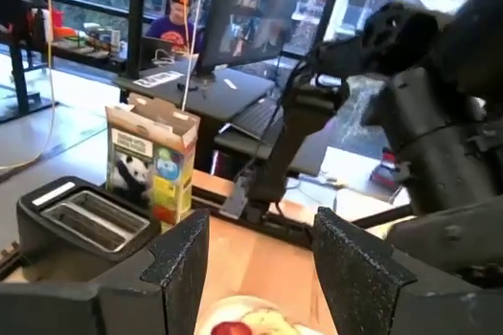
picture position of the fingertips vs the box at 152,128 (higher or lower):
Lower
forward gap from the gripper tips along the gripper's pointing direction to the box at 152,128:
38.0cm
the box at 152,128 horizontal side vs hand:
Left
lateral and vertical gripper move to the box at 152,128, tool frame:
Left by 13.1cm, down by 5.6cm
